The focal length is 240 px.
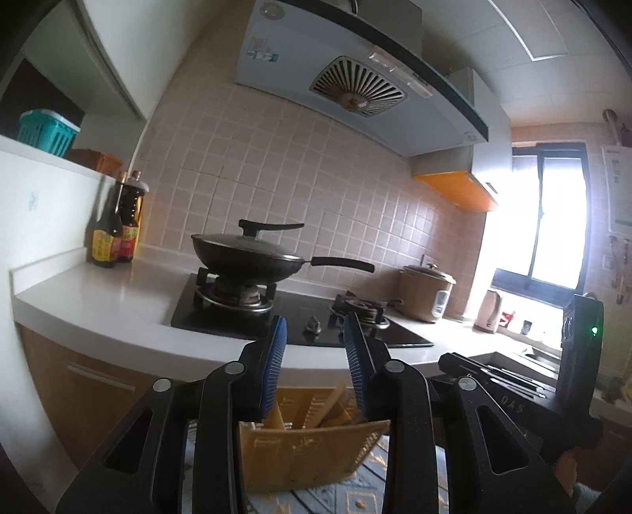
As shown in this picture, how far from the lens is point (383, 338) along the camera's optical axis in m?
0.637

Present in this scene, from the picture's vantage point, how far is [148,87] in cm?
49.4

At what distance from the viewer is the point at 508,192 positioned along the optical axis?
3.353 feet

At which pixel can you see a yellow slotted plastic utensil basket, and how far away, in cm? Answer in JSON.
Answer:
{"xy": [312, 455], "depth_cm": 20.7}

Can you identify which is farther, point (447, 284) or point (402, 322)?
point (447, 284)

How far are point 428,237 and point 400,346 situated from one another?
0.850 m

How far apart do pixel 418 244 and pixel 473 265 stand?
16.23 inches

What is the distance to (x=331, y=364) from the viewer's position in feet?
1.386

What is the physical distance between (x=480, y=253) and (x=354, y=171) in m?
0.918

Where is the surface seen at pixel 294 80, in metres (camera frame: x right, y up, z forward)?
(-0.081, 0.683, 0.726)

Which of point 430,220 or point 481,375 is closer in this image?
point 481,375

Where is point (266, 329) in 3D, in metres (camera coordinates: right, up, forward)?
(-0.105, -0.143, 0.493)

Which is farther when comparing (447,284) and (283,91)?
(447,284)

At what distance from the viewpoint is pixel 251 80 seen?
2.356 ft

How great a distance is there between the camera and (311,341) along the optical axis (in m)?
0.500

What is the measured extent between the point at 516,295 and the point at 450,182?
87.3 cm

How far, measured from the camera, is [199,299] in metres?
0.534

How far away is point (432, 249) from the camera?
128.2 centimetres
